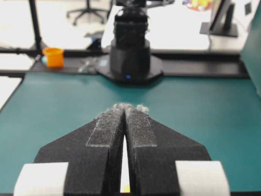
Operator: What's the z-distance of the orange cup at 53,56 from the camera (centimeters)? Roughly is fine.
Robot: 89
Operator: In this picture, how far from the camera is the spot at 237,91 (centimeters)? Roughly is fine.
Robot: 80
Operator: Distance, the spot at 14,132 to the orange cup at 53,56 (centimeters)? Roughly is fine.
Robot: 36
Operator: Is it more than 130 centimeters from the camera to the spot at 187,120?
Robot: no
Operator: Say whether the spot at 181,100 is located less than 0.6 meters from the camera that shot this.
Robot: no
